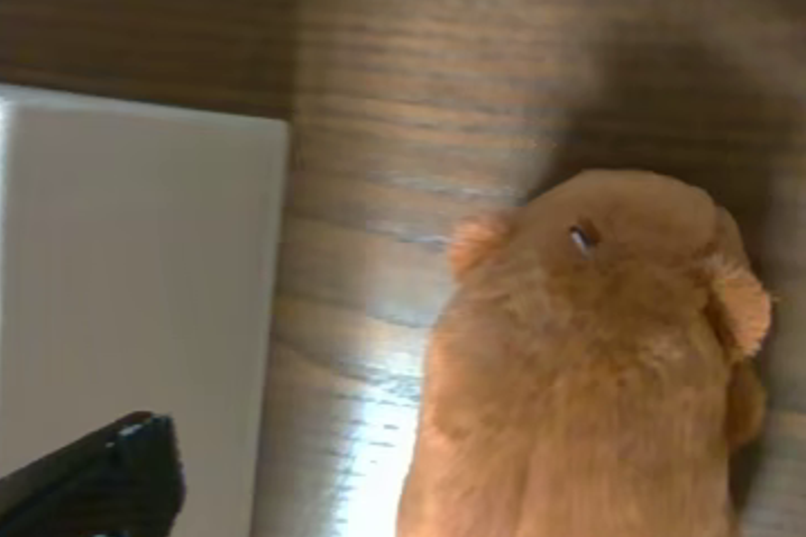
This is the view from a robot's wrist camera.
Tell the distance of the fingers tips to the plush. In centimeters, please. 4.4 cm.
